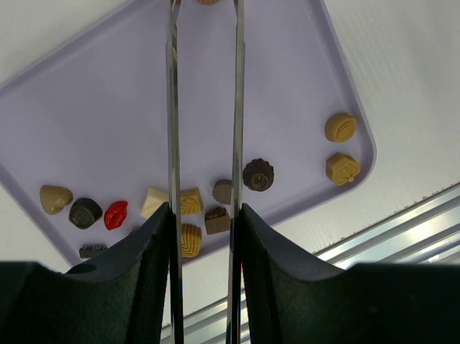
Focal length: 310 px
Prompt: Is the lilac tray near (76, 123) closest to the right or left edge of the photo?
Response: left

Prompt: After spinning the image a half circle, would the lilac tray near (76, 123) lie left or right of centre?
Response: right

